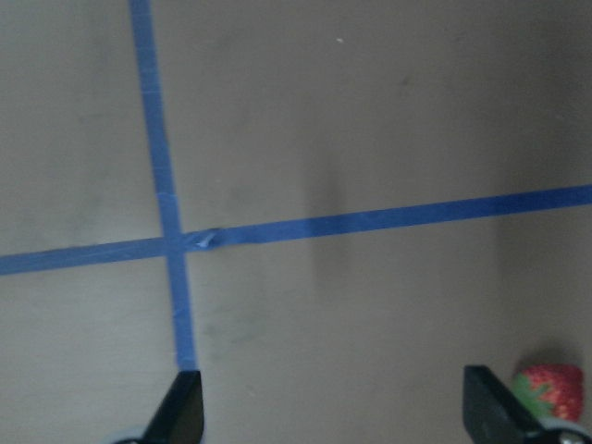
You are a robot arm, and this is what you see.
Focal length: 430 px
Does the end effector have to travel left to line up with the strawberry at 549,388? No
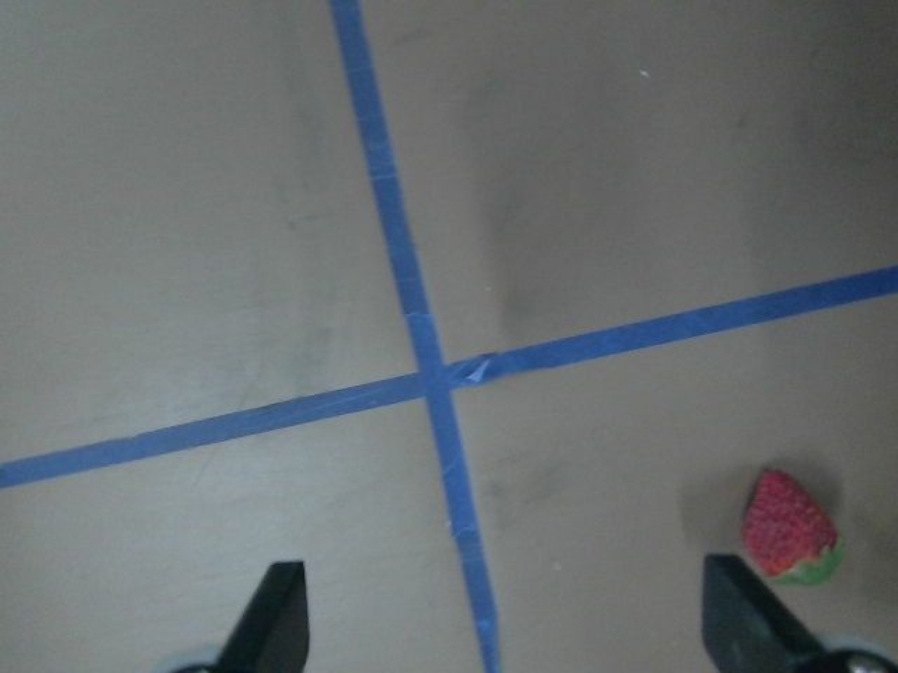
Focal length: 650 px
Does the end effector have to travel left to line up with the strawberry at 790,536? No
